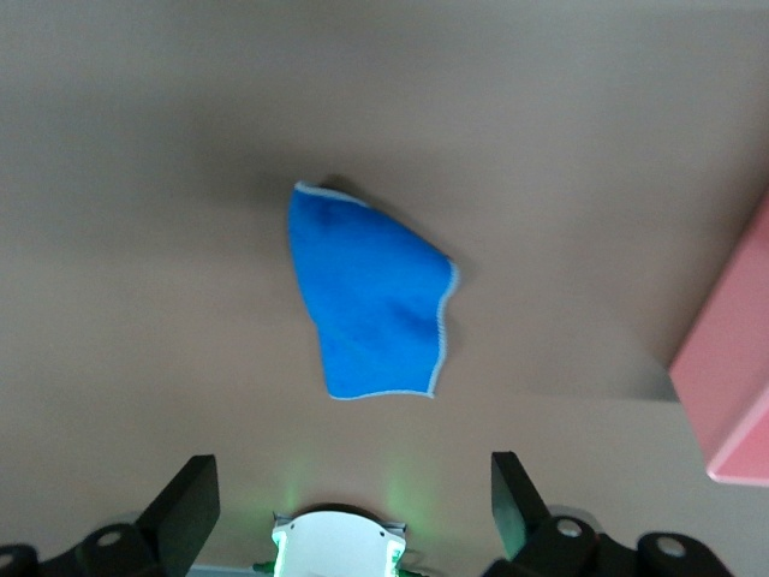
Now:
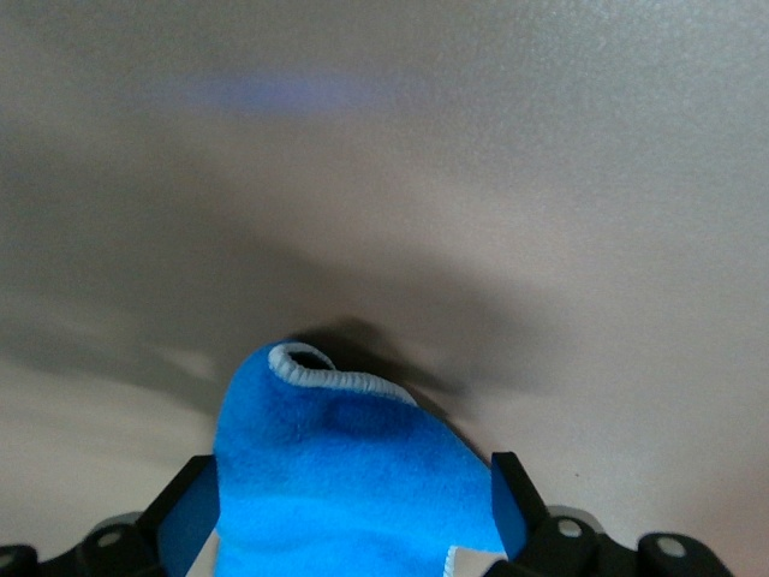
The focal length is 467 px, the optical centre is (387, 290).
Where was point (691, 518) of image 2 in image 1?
[564, 256]
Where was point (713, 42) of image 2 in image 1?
[401, 26]
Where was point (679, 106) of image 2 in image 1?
[404, 48]
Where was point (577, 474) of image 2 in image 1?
[479, 238]
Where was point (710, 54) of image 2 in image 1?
[403, 30]
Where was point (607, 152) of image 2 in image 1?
[391, 72]
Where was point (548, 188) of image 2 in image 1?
[379, 92]
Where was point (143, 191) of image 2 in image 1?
[246, 142]
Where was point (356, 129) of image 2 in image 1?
[306, 94]
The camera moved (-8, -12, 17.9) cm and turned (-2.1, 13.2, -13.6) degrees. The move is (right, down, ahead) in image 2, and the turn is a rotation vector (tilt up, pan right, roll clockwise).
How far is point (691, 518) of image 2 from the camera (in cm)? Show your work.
In image 1: (564, 256)
Lens distortion: small
Corrected for the turn = (564, 256) rotated by (2.1, -13.2, 13.6) degrees = (455, 269)
Disparity in y = 269 - 518 = -249 px
Pixels from centre = 269 - 290 = -21 px
Depth = (focal length · move down - pixels from centre · move ahead) / disparity = (467 · (-12) - (-21) · 17.9) / (-249) = (-5604 - (-375.9)) / (-249) = -5228.1 / (-249) = 21.0 cm
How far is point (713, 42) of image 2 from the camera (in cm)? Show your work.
In image 1: (401, 26)
Lens distortion: small
Corrected for the turn = (401, 26) rotated by (2.1, -13.2, 13.6) degrees = (359, 0)
Disparity in x = 359 - 713 = -354 px
Pixels from centre = 359 - 387 = -28 px
Depth = (focal length · move right - pixels from centre · move ahead) / disparity = (467 · (-8) - (-28) · 17.9) / (-354) = (-3736 - (-501.2)) / (-354) = -3234.8 / (-354) = 9.1 cm
